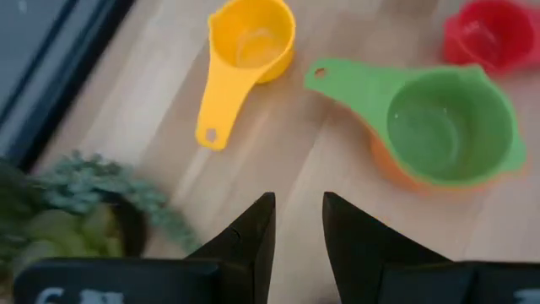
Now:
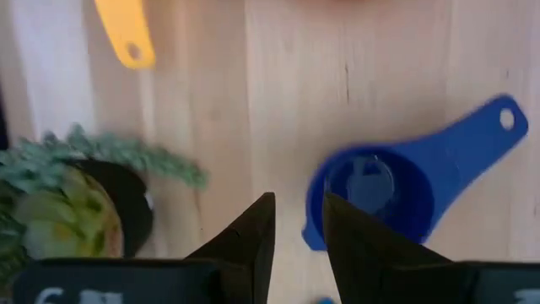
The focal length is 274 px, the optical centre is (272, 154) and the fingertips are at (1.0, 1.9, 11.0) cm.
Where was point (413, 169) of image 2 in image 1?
out of view
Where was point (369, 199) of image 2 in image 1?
out of view
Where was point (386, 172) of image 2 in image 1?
out of view
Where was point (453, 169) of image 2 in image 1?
out of view
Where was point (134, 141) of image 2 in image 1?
[164, 196]
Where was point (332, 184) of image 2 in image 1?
out of view
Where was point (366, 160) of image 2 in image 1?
out of view
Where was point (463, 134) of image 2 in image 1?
out of view
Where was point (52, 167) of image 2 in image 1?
[90, 194]
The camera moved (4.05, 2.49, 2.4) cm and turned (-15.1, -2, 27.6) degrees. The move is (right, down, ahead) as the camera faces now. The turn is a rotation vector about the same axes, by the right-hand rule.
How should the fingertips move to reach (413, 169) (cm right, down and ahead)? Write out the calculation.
In image 1: out of view, so can't triangulate
Estimated depth ≈ 15.5 cm
Right of the camera = (x − centre x) × depth ÷ focal length = (413 − 272) × 15.5 ÷ 274 = 8.0 cm
Down from the camera = (y − centre y) × depth ÷ focal length = (169 − 154) × 15.5 ÷ 274 = 0.8 cm
Offset = (right, down, depth) − fingertips = (8.0, 0.8, 15.5) − (1.0, 1.9, 11.0) = (7.0, -1.1, 4.5) cm
If I closed now, would that point be between the fingertips? no
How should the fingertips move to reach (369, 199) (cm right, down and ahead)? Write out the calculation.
In image 1: out of view, so can't triangulate
Estimated depth ≈ 17.7 cm
Right of the camera = (x − centre x) × depth ÷ focal length = (369 − 272) × 17.7 ÷ 274 = 6.3 cm
Down from the camera = (y − centre y) × depth ÷ focal length = (199 − 154) × 17.7 ÷ 274 = 2.9 cm
Offset = (right, down, depth) − fingertips = (6.3, 2.9, 17.7) − (1.0, 1.9, 11.0) = (5.3, 1.0, 6.7) cm
If I closed now, would that point be between the fingertips? no
